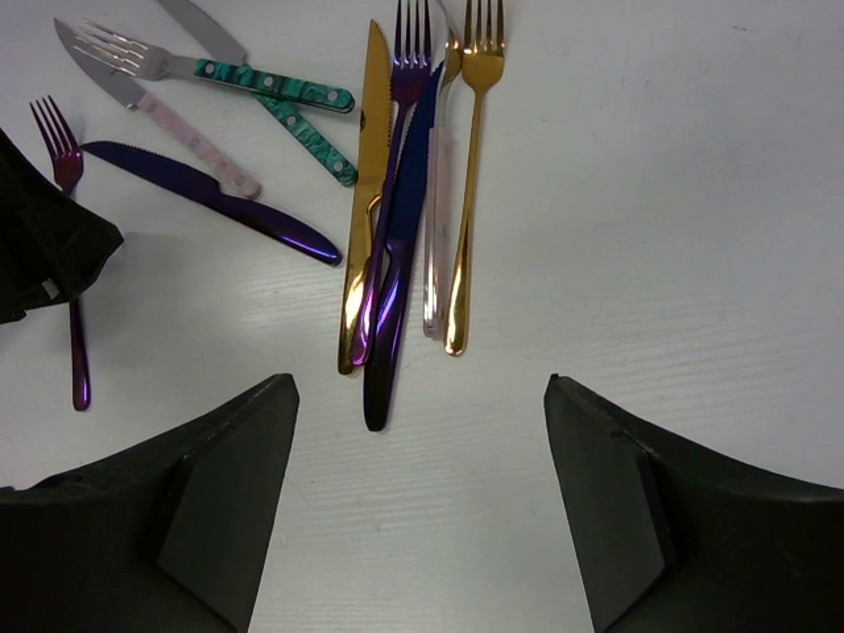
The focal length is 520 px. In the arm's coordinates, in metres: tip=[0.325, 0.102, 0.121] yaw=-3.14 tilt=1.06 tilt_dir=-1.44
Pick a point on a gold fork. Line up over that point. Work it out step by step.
Gold fork: at (484, 52)
Spot straight below the gripper: (474, 398)
Offset right in the picture ≈ 0.010 m
Offset up in the picture ≈ 0.193 m
Picture right, in the arm's axes = (cos(yaw), sin(yaw)) = (cos(-3.14), sin(-3.14)) = (-1.000, -0.002)
Picture up, in the arm's axes = (-sin(yaw), cos(yaw)) = (0.002, -1.000)
Move = offset right × picture right + offset up × picture up = 0.010 × (-1.000, -0.002) + 0.193 × (0.002, -1.000) = (-0.010, -0.193) m
New position = tip + move = (0.325, 0.102) + (-0.010, -0.193) = (0.315, -0.091) m
Distance to move = √((-0.010)² + (-0.193)²) = 0.193 m
Lined up to begin with (within 0.02 m)? 0.193 ≥ 0.02, so no
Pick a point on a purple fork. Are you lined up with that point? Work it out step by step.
Purple fork: at (66, 154)
Spot straight below the gripper: (474, 398)
Offset right in the picture ≈ -0.279 m
Offset up in the picture ≈ 0.167 m
Picture right, in the arm's axes = (cos(yaw), sin(yaw)) = (cos(-3.14), sin(-3.14)) = (-1.000, -0.002)
Picture up, in the arm's axes = (-sin(yaw), cos(yaw)) = (0.002, -1.000)
Move = offset right × picture right + offset up × picture up = -0.279 × (-1.000, -0.002) + 0.167 × (0.002, -1.000) = (0.279, -0.166) m
New position = tip + move = (0.325, 0.102) + (0.279, -0.166) = (0.604, -0.064) m
Distance to move = √(0.279² + (-0.166)²) = 0.325 m
Lined up (within 0.02 m)? 0.325 ≥ 0.02, so no
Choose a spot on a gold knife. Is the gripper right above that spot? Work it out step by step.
Gold knife: at (376, 108)
Spot straight below the gripper: (474, 398)
Offset right in the picture ≈ -0.054 m
Offset up in the picture ≈ 0.167 m
Picture right, in the arm's axes = (cos(yaw), sin(yaw)) = (cos(-3.14), sin(-3.14)) = (-1.000, -0.002)
Picture up, in the arm's axes = (-sin(yaw), cos(yaw)) = (0.002, -1.000)
Move = offset right × picture right + offset up × picture up = -0.054 × (-1.000, -0.002) + 0.167 × (0.002, -1.000) = (0.054, -0.167) m
New position = tip + move = (0.325, 0.102) + (0.054, -0.167) = (0.379, -0.065) m
Distance to move = √(0.054² + (-0.167)²) = 0.176 m
Lined up (within 0.02 m)? 0.176 ≥ 0.02, so no
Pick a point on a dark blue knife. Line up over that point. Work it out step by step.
Dark blue knife: at (165, 172)
Spot straight below the gripper: (474, 398)
Offset right in the picture ≈ -0.195 m
Offset up in the picture ≈ 0.144 m
Picture right, in the arm's axes = (cos(yaw), sin(yaw)) = (cos(-3.14), sin(-3.14)) = (-1.000, -0.002)
Picture up, in the arm's axes = (-sin(yaw), cos(yaw)) = (0.002, -1.000)
Move = offset right × picture right + offset up × picture up = -0.195 × (-1.000, -0.002) + 0.144 × (0.002, -1.000) = (0.195, -0.144) m
New position = tip + move = (0.325, 0.102) + (0.195, -0.144) = (0.520, -0.042) m
Distance to move = √(0.195² + (-0.144)²) = 0.242 m
Lined up to begin with (within 0.02 m)? 0.242 ≥ 0.02, so no
